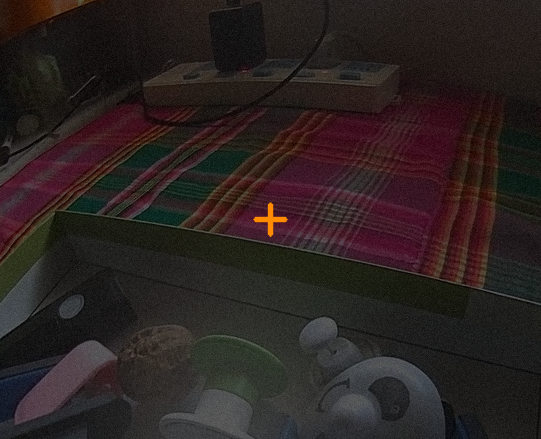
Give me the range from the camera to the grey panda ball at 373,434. 94 mm from the camera.
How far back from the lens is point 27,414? Around 115 mm.
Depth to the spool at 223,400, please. The depth is 109 mm.
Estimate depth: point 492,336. About 119 mm from the camera.
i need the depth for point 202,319 Looks like 167 mm.
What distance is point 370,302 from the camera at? It's 138 mm away.
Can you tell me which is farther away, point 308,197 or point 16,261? My answer is point 308,197.
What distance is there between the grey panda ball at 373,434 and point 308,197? Close to 149 mm.
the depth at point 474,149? Roughly 266 mm from the viewpoint.
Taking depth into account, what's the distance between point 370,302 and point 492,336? 44 mm
